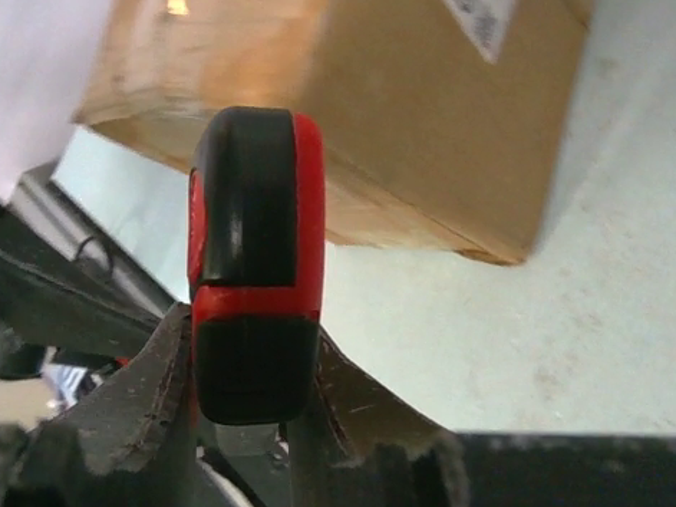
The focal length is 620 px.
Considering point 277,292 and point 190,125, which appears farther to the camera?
point 190,125

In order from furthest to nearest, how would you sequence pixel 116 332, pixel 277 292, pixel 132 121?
pixel 132 121, pixel 116 332, pixel 277 292

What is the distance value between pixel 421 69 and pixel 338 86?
0.169 feet

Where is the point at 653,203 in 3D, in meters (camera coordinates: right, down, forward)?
(0.152, -0.025, 0.325)

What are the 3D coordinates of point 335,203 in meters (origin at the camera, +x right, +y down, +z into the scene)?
(-0.002, -0.026, 0.316)

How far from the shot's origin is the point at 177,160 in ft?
0.953

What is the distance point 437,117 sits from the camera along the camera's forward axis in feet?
0.843

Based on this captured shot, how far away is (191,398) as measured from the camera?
0.112 meters

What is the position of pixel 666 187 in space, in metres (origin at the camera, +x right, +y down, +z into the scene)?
(0.157, -0.032, 0.323)

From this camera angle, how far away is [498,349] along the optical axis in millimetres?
348

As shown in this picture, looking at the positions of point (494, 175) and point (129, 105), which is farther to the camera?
point (494, 175)

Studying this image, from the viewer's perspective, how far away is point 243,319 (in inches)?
3.09

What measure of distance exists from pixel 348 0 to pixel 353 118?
3.8 cm

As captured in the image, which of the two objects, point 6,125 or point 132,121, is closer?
point 132,121

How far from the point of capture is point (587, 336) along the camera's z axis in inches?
12.83

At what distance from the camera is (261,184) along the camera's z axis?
0.077m

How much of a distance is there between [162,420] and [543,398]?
0.926 ft

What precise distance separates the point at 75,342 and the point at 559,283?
24.4cm

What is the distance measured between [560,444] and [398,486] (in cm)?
1.3

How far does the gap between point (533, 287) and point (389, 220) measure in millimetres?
86

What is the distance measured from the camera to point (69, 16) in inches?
26.35

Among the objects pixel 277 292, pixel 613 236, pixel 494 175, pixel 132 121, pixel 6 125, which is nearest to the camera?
pixel 277 292

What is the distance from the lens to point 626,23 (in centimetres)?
35.4
